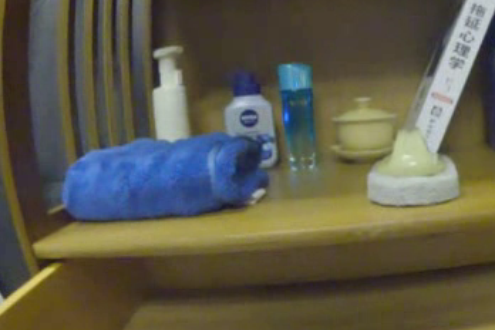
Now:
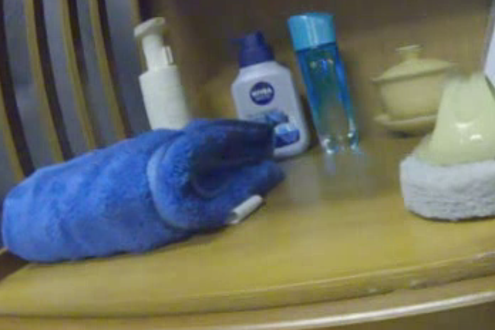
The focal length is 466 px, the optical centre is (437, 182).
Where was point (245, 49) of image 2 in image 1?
[240, 82]
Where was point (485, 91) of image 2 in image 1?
[419, 138]
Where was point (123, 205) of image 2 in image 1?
[189, 182]
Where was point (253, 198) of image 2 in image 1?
[260, 190]
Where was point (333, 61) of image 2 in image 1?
[307, 102]
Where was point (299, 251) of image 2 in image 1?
[308, 217]
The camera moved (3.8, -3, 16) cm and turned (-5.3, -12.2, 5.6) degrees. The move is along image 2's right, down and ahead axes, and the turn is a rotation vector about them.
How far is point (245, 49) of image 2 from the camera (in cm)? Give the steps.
Match in image 1: (240, 82)
Lens distortion: too large to triangulate
Depth by eye ~ 39.8 cm
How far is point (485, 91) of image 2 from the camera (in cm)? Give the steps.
Match in image 1: (419, 138)
Lens distortion: too large to triangulate
Depth by eye ~ 20.2 cm
